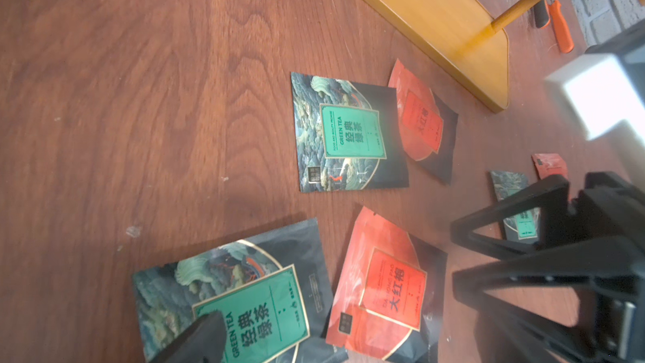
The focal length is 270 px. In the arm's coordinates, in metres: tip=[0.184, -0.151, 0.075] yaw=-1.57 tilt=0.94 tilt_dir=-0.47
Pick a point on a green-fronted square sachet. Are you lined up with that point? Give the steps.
Green-fronted square sachet: pixel (263, 309)
Spot straight below the gripper: (288, 300)
Offset right in the picture ≈ -0.013 m
Offset up in the picture ≈ -0.003 m
Picture right, in the arm's axes = (cos(yaw), sin(yaw)) = (cos(-1.57), sin(-1.57)) = (0.001, -1.000)
Picture up, in the arm's axes = (-sin(yaw), cos(yaw)) = (1.000, 0.001)
Move = offset right × picture right + offset up × picture up = -0.013 × (0.001, -1.000) + (-0.003) × (1.000, 0.001) = (-0.003, 0.013) m
New position = tip + move = (0.184, -0.151) + (-0.003, 0.013) = (0.181, -0.138) m
Distance to move = √((-0.003)² + 0.013²) = 0.013 m
Lined up (within 0.02 m)? 0.013 < 0.02, so yes
